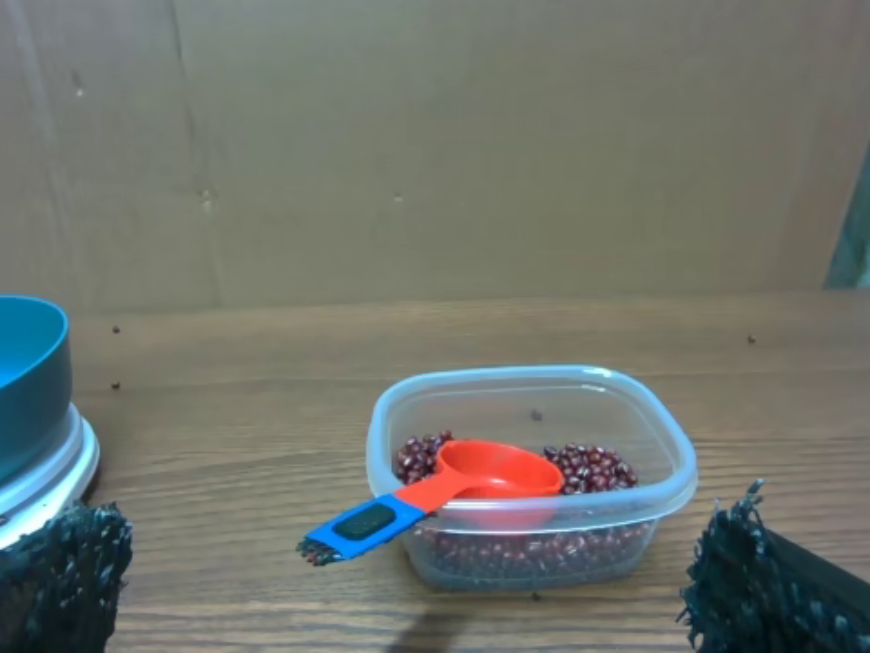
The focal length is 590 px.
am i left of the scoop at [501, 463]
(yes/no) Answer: Yes.
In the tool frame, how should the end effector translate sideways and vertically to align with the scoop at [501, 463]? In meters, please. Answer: 0.044 m to the right, 0.127 m down.
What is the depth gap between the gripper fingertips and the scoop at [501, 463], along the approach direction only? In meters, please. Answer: 0.184 m.
